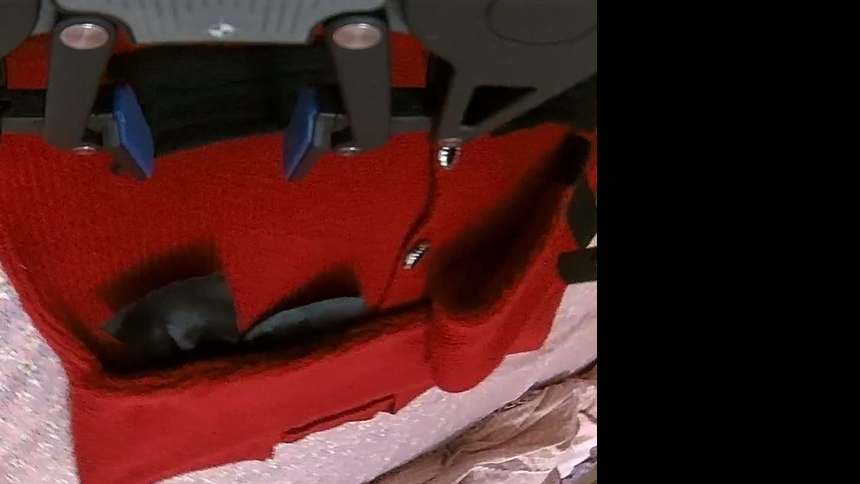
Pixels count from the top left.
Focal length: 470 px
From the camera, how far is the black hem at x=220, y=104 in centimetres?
17.6 cm
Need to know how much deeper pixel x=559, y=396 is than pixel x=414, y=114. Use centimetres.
68.4 cm
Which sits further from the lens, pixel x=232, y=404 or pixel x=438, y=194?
Pixel x=232, y=404
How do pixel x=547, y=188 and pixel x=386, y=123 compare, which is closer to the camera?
Pixel x=386, y=123
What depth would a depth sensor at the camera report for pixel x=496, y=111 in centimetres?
8.2 cm
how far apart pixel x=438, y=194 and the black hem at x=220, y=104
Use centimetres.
13.3 cm
